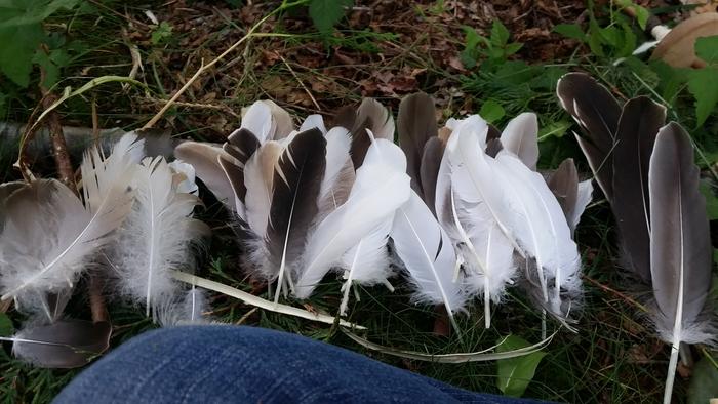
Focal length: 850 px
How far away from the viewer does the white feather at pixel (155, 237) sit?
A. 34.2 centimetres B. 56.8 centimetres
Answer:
B. 56.8 centimetres
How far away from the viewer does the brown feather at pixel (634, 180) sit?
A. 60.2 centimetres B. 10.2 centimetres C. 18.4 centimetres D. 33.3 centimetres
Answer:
A. 60.2 centimetres
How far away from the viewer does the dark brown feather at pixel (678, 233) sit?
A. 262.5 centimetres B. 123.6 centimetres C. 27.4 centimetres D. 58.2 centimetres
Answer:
D. 58.2 centimetres
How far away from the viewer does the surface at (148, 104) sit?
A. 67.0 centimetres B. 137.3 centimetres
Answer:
A. 67.0 centimetres
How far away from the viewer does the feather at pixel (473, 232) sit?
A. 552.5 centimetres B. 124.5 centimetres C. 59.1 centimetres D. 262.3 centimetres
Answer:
C. 59.1 centimetres
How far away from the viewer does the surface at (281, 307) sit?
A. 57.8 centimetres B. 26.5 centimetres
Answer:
A. 57.8 centimetres
